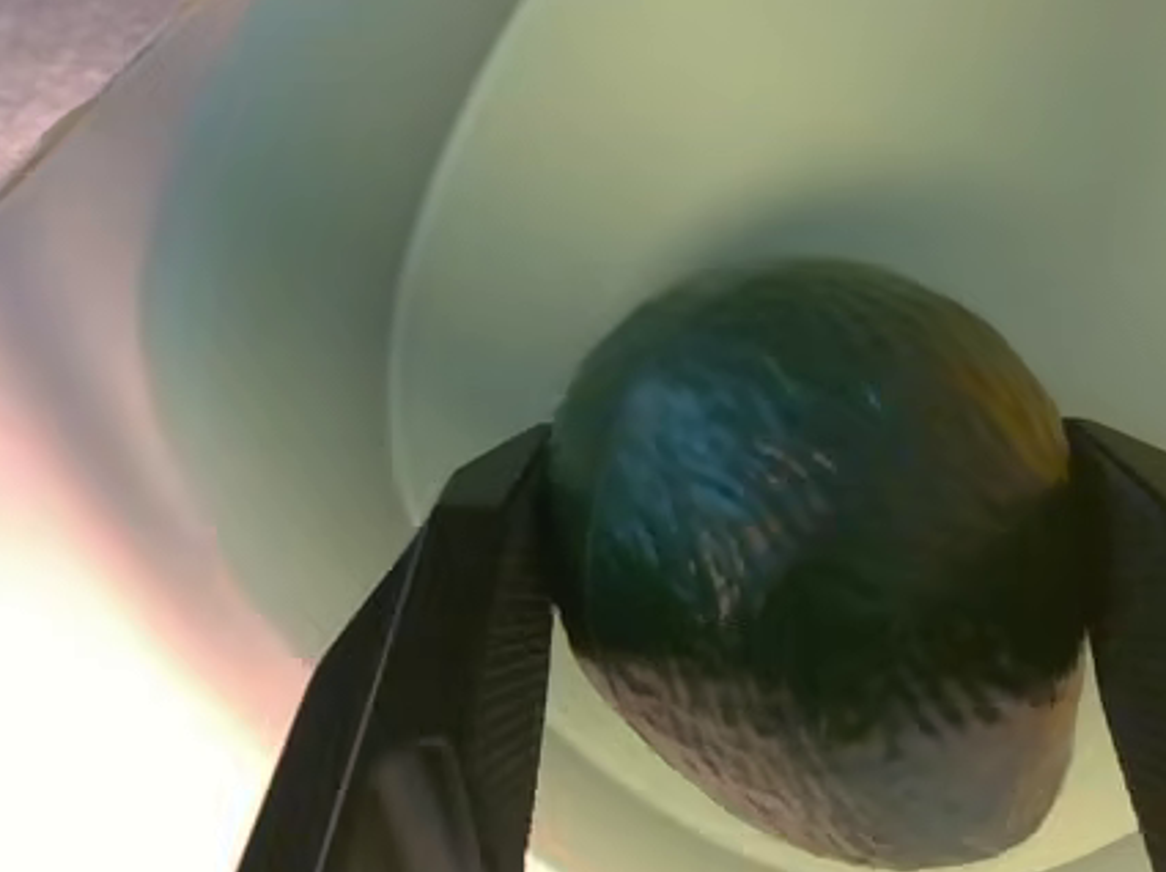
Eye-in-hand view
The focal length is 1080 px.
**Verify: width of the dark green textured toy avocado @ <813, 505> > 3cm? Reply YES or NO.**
YES

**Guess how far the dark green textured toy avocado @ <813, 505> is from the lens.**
The dark green textured toy avocado @ <813, 505> sits about 3.8in away.

